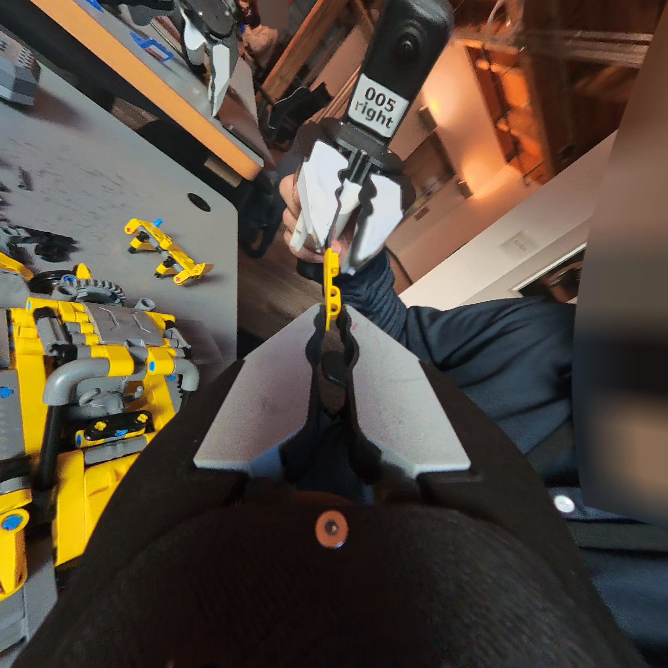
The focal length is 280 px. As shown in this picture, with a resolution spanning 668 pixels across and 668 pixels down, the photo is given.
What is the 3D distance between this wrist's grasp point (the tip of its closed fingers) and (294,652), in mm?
128

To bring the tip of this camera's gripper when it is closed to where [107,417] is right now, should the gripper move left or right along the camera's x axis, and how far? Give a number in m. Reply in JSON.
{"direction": "left", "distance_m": 0.097}

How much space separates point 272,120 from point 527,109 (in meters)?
4.519

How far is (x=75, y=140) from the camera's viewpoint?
0.301 meters

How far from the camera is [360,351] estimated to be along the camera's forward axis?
100mm

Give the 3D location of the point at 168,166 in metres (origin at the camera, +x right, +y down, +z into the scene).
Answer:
(-0.243, -0.247, 0.412)

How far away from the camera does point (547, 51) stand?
2.840m

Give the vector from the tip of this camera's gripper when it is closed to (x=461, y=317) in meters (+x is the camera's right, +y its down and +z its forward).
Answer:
(0.183, -0.009, 0.248)

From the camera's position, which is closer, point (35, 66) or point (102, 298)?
point (102, 298)

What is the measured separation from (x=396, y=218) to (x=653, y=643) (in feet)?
0.982

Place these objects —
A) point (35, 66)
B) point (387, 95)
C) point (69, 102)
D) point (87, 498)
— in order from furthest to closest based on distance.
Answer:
point (69, 102)
point (35, 66)
point (387, 95)
point (87, 498)

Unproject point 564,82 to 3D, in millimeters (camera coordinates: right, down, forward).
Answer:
(2710, -2959, 3295)

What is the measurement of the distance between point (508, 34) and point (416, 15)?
4702 mm

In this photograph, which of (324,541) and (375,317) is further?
(375,317)

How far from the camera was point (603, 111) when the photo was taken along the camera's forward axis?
10.997 ft

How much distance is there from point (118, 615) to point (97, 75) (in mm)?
587

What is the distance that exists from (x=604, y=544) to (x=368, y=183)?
30.6 cm

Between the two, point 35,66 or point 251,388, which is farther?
point 35,66

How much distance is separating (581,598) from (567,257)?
299.4 centimetres

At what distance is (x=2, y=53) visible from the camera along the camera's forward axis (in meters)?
0.239

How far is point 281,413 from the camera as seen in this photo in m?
0.076

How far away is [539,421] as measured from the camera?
267 millimetres

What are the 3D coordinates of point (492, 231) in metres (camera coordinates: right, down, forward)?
(1.563, -1.009, 2.759)

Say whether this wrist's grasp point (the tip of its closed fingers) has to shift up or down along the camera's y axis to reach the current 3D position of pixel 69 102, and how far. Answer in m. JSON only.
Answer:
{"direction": "up", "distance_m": 0.259}

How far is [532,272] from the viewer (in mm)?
2438

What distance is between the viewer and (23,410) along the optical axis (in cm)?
11.0

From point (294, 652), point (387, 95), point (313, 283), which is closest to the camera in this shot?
point (294, 652)
